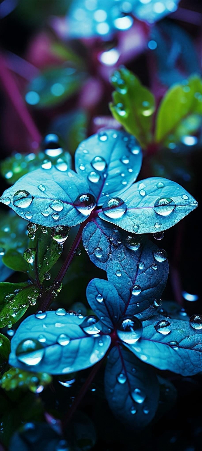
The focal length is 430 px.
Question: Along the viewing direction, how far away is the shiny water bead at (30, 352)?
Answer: About 0.090 m

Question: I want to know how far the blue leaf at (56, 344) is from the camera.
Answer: About 0.092 m

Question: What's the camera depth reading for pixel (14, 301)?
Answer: About 0.108 m

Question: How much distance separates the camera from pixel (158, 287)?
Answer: About 0.104 m

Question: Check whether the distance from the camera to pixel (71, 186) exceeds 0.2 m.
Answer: No

